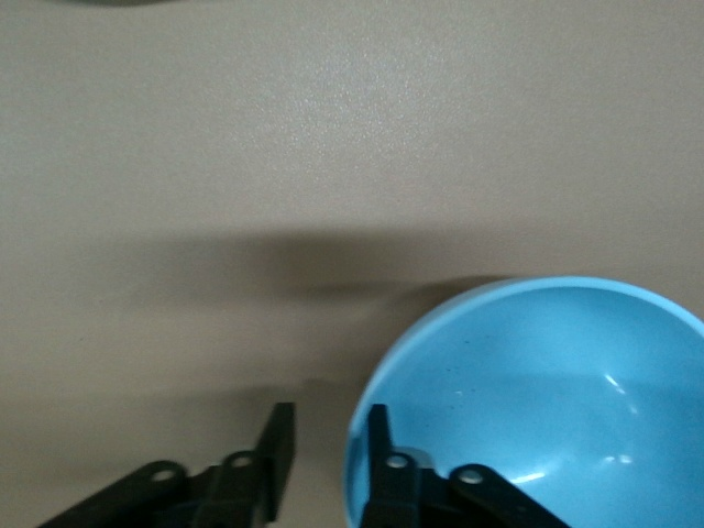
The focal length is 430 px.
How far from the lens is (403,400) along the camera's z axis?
0.574 ft

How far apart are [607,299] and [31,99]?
22.8 cm

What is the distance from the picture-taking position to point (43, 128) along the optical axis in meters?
0.165

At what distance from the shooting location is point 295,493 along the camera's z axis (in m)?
0.197

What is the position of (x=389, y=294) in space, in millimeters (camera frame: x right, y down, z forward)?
(14, 11, 179)

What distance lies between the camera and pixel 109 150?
0.548 ft

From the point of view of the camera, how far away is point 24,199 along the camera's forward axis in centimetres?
17.1

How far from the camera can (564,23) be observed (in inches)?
6.25

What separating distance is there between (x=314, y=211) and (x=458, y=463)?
123 mm

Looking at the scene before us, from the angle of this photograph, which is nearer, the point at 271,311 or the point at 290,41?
the point at 290,41

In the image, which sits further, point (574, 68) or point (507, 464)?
point (507, 464)

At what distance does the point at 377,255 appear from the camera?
176 millimetres

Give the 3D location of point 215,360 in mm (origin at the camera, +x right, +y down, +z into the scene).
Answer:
(-61, 40, 184)

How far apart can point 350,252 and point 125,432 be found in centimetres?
13.1

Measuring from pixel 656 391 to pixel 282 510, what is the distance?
6.59 inches

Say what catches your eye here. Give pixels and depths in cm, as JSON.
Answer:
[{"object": "blue bowl", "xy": [549, 397], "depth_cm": 17.8}]

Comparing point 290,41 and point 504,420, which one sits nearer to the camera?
point 290,41

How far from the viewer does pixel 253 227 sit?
0.173 meters
